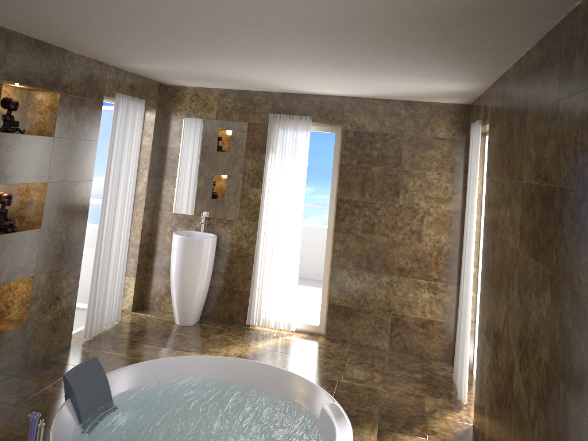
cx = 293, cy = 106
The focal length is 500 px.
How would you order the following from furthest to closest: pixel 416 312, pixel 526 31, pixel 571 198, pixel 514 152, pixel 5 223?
pixel 416 312 → pixel 5 223 → pixel 514 152 → pixel 526 31 → pixel 571 198

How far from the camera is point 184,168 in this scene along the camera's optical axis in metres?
5.58

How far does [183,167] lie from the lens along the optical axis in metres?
5.58

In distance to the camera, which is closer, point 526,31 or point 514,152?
point 526,31

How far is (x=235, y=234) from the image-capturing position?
17.6 ft

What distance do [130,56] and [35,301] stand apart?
2.05 m

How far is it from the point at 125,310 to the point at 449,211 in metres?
3.56

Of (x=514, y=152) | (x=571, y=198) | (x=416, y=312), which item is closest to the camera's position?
(x=571, y=198)

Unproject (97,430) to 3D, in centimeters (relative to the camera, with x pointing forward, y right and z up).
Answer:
(295, -117, -193)

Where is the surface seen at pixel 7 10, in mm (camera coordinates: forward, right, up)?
(2900, -1676, 563)

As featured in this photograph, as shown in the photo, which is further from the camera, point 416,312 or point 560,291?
point 416,312

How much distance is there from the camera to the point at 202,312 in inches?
210

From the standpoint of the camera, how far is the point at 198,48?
3.49 m

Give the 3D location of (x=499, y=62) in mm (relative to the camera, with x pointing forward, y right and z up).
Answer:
(3073, 1271, 269)

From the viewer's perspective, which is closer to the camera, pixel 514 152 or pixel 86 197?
pixel 514 152

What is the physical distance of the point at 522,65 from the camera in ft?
9.26

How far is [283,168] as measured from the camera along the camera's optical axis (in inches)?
209

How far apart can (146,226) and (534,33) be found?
4.50 meters

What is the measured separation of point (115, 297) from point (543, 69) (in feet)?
14.4

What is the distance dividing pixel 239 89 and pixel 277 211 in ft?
4.60

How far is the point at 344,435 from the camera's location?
2921mm

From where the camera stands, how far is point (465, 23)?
2.34m

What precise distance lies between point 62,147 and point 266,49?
6.52ft
